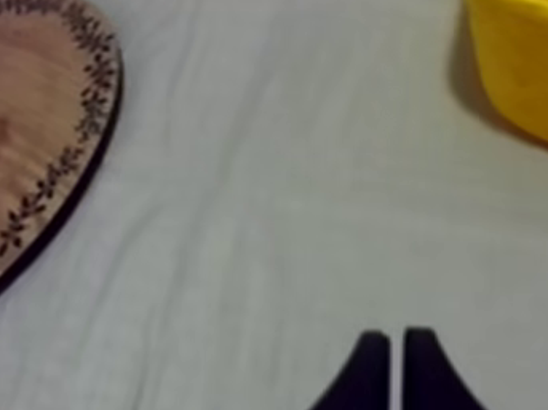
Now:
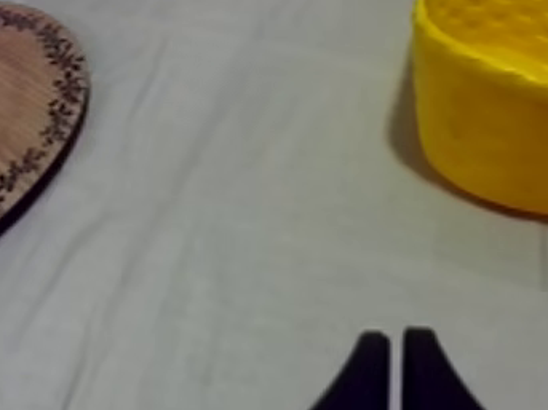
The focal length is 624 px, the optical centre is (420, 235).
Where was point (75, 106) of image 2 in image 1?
[109, 92]
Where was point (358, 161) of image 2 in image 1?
[418, 114]
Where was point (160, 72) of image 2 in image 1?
[196, 38]
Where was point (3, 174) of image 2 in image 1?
[42, 180]
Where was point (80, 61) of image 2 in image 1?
[110, 40]
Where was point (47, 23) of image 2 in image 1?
[71, 2]
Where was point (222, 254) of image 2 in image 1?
[280, 238]
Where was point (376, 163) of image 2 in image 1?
[437, 114]
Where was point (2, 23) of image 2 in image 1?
[25, 9]
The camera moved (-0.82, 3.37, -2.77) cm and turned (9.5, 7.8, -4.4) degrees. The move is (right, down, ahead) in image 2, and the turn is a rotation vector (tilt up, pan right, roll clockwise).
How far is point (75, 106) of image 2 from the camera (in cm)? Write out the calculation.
Same point in image 1: (109, 92)
Lens distortion: too large to triangulate
Estimated depth ≈ 34.3 cm
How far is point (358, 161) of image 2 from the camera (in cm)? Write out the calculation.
Same point in image 1: (418, 114)
Lens distortion: small
Without the rotation = (418, 114) rotated by (-9.5, -7.8, 4.4) degrees = (338, 215)
Parallax in y = 215 − 161 = 54 px
Pixels from centre = 215 − 235 = -20 px
Depth = (focal length × move down − pixels from centre × move ahead) ÷ parallax = (624 × 3.37 − (-20) × (-2.77)) ÷ 54 = (2102.88 − 55.4) ÷ 54 = 2047.48 ÷ 54 = 37.9 cm
